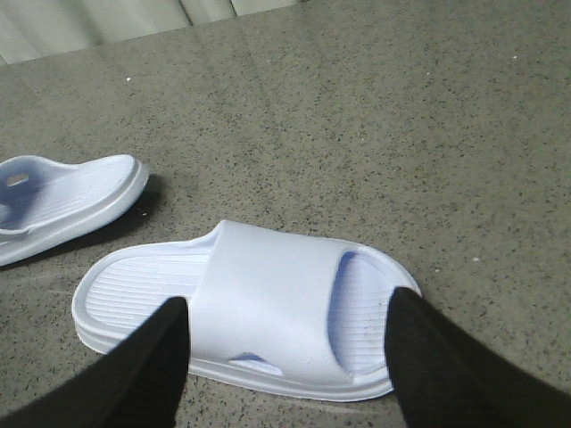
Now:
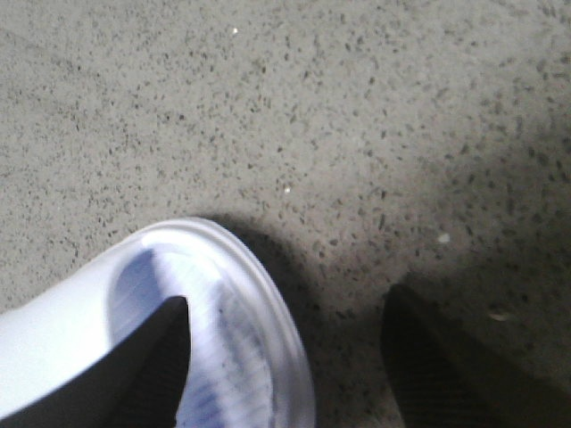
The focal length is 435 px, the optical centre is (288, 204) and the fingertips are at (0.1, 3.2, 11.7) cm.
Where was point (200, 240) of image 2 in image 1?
[392, 264]
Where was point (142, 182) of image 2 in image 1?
[347, 217]
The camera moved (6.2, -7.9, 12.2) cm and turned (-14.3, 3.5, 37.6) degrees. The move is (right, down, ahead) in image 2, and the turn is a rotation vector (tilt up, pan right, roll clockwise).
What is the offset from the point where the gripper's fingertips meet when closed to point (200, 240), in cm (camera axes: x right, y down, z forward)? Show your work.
Match in image 1: (392, 264)
Lens distortion: small
Without the rotation = (392, 264) rotated by (14.3, -3.5, -37.6) degrees = (348, 95)
Parallax in x = 348 - 200 = 148 px
Pixels from centre = 348 - 288 = 60 px
Depth = (focal length * move right - pixels from centre * move ahead) / parallax = (435 * 6.2 - 60 * 12.2) / 148 = (2697 - 732) / 148 = 1965 / 148 = 13.3 cm
Right of the camera = (x - centre x) * depth / focal length = (200 - 288) * 13.3 / 435 = -2.7 cm
Down from the camera = (y - centre y) * depth / focal length = (240 - 204) * 13.3 / 435 = 1.1 cm
Offset = (right, down, depth) - fingertips = (-2.7, 1.1, 13.3) - (0.1, 3.2, 11.7) = (-2.8, -2.1, 1.6) cm
Between the fingers? no
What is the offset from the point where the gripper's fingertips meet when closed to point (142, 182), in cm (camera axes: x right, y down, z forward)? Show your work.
Match in image 1: (347, 217)
Lens distortion: small
Without the rotation = (347, 217) rotated by (14.3, -3.5, -37.6) degrees = (284, 83)
Parallax in x = 284 - 142 = 142 px
Pixels from centre = 284 - 288 = -4 px
Depth = (focal length * move right - pixels from centre * move ahead) / parallax = (435 * 6.2 - (-4) * 12.2) / 142 = (2697 - (-48.8)) / 142 = 2745.8 / 142 = 19.3 cm
Right of the camera = (x - centre x) * depth / focal length = (142 - 288) * 19.3 / 435 = -6.5 cm
Down from the camera = (y - centre y) * depth / focal length = (182 - 204) * 19.3 / 435 = -1.0 cm
Offset = (right, down, depth) - fingertips = (-6.5, -1.0, 19.3) - (0.1, 3.2, 11.7) = (-6.6, -4.2, 7.6) cm
Between the fingers? no
